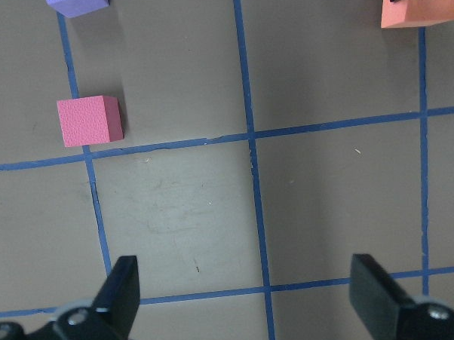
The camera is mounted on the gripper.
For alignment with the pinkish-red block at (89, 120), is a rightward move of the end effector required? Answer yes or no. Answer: No.
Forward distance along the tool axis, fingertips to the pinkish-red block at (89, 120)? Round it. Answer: 0.30 meters from the fingertips.
